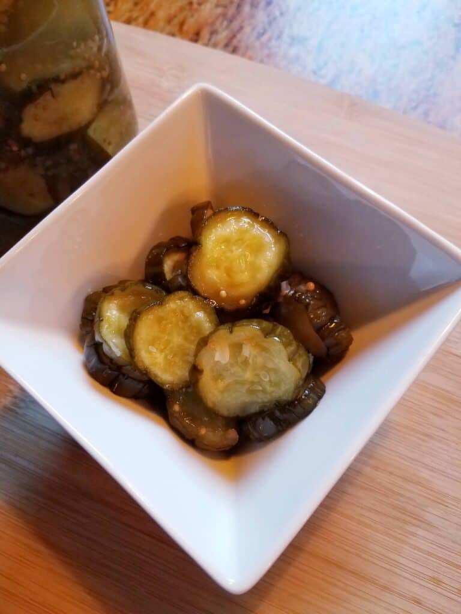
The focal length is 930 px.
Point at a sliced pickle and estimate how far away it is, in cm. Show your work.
Pixel: (250, 367)
Endpoints: (195, 381), (307, 354)
Span in pixels = √((307 - 195)² + (381 - 354)²) = 115 px
Actual span ≈ 3.7 cm
Distance from the camera = focal length · actual span / span in pixels = 930 · 3.7 / 115 = 29.9 cm
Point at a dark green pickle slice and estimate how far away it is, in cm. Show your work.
Pixel: (284, 412)
Endpoints: (247, 436), (325, 386)
Span in pixels = √((325 - 247)² + (436 - 386)²) = 93 px
Actual span ≈ 3.0 cm
Distance from the camera = focal length · actual span / span in pixels = 930 · 3.0 / 93 = 30.0 cm
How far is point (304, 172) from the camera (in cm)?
32.2
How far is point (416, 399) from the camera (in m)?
0.347
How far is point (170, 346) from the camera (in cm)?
30.5
